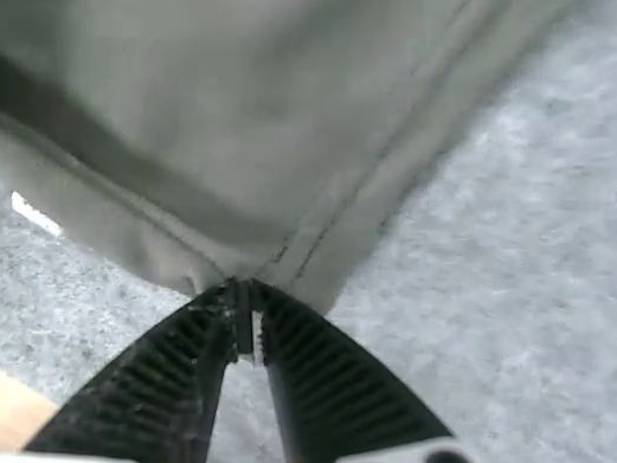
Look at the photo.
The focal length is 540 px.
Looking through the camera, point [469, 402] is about 19.1 centimeters away.
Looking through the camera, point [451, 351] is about 18.1 centimeters away.
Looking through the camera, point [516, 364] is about 18.6 centimeters away.
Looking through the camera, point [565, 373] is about 18.9 centimeters away.
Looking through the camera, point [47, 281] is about 16.1 centimeters away.
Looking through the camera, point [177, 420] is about 8.7 centimeters away.
